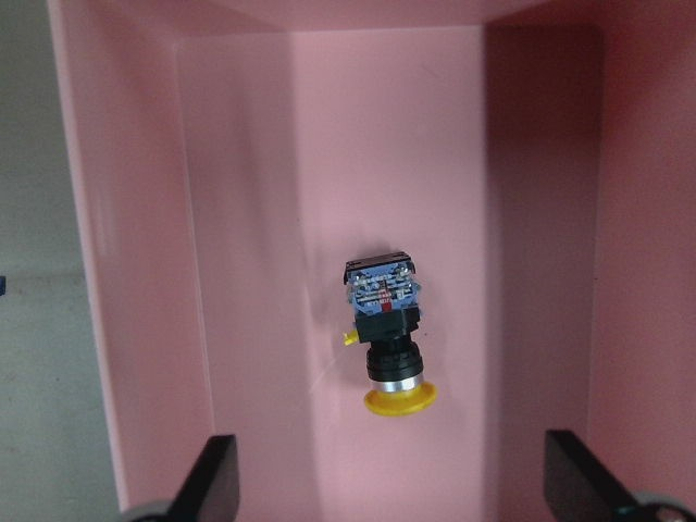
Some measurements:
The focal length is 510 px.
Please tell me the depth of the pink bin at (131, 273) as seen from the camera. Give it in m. roughly 0.196 metres
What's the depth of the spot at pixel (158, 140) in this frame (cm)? roughly 22.5 centimetres
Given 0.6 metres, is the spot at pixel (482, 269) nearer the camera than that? yes
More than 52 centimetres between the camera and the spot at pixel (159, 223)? no
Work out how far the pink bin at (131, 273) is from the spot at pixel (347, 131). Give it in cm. roughly 12.6 centimetres
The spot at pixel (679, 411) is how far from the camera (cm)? roughly 21.2 centimetres
